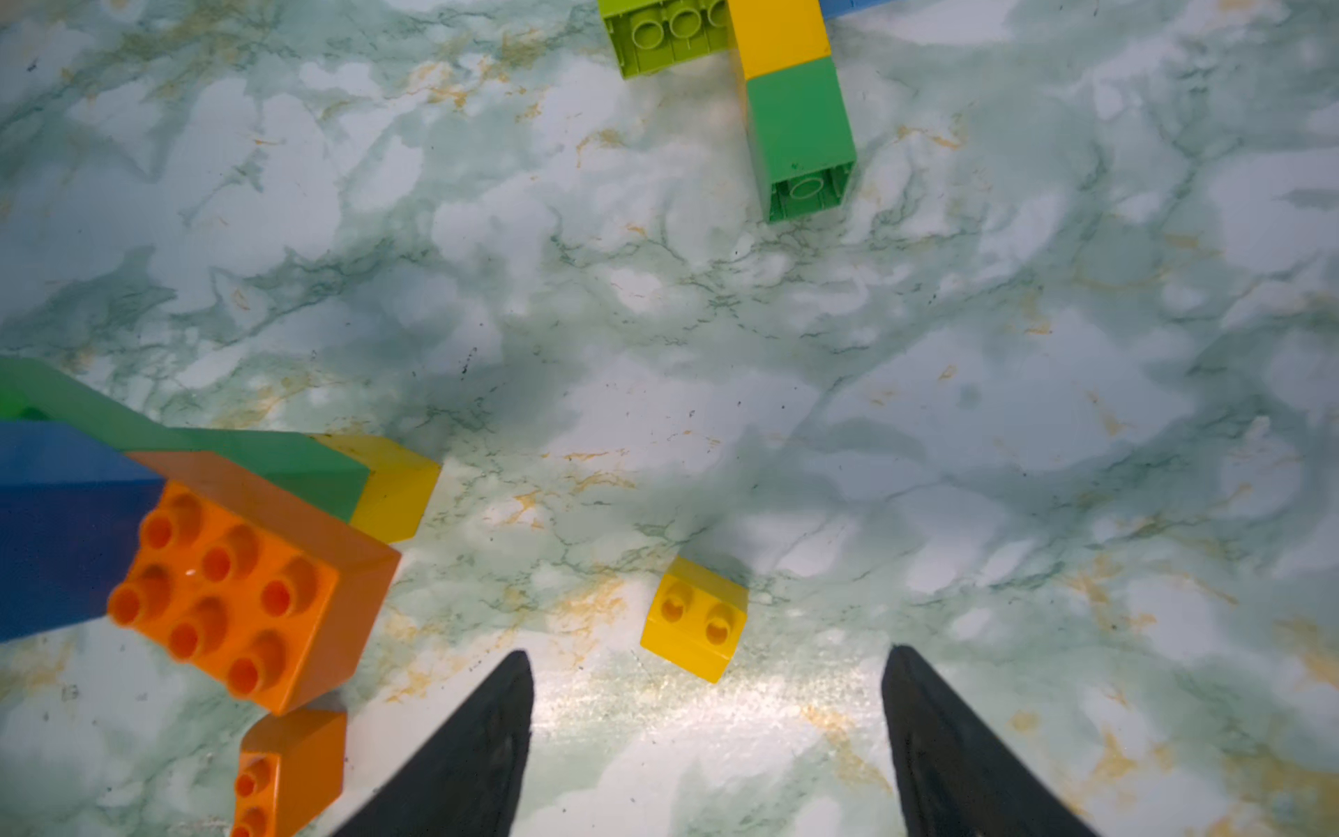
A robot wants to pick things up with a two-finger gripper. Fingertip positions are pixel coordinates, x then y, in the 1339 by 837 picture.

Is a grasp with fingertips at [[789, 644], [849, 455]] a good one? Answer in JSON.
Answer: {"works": false, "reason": "misses"}

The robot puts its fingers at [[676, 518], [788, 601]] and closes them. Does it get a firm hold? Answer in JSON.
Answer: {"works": false, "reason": "slips"}

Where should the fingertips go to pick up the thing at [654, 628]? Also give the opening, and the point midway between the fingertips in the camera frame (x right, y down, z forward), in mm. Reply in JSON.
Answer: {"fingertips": [[633, 575], [760, 647]], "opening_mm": 54, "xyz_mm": [0, 72, 179]}

